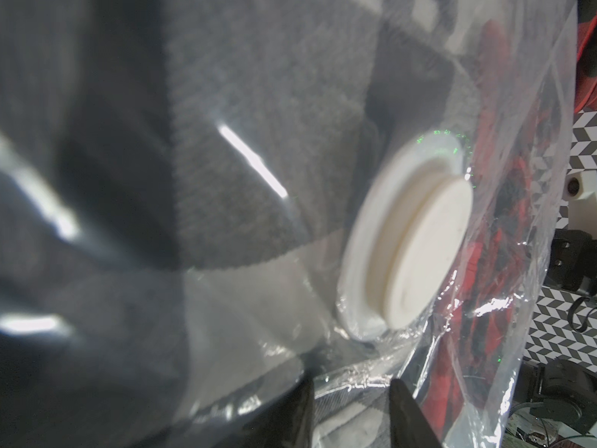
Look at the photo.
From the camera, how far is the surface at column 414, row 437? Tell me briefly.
The camera is 6.0 centimetres from the surface at column 414, row 437.
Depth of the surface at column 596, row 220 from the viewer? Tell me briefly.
It's 24.2 centimetres away.
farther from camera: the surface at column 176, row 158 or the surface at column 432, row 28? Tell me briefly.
Farther: the surface at column 432, row 28
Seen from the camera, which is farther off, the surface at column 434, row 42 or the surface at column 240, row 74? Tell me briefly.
The more distant is the surface at column 434, row 42.
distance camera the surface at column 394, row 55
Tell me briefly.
6.2 centimetres or so.
